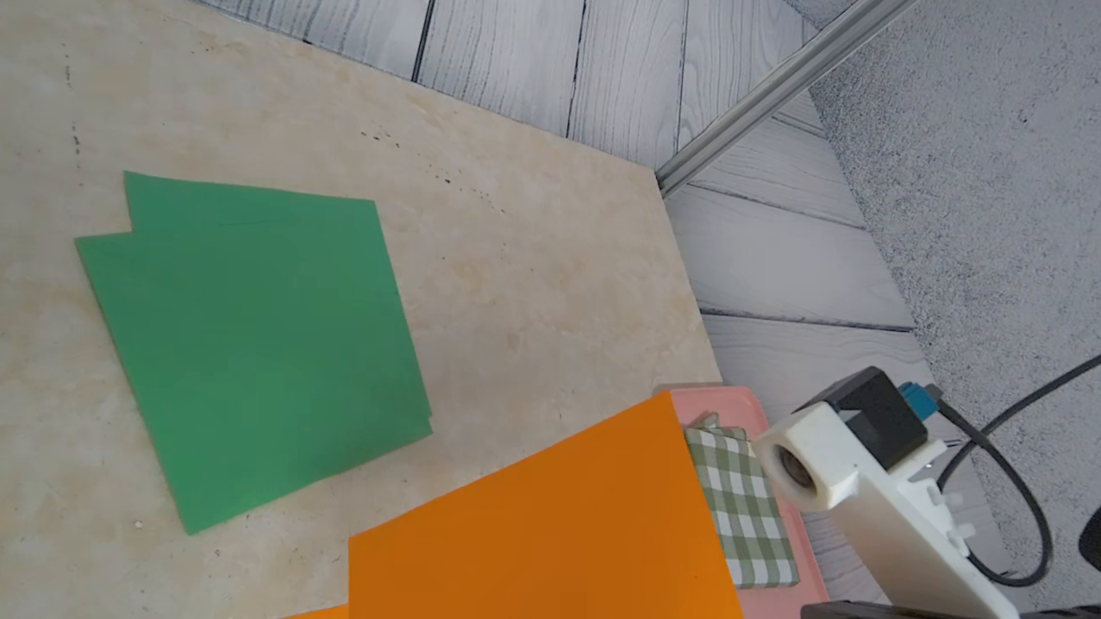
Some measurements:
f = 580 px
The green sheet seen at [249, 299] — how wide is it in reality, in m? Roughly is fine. roughly 0.21 metres
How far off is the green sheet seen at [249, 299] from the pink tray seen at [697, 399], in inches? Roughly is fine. roughly 20 inches
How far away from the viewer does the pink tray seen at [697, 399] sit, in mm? roughly 698 millimetres
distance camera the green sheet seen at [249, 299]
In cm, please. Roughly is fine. roughly 41 centimetres
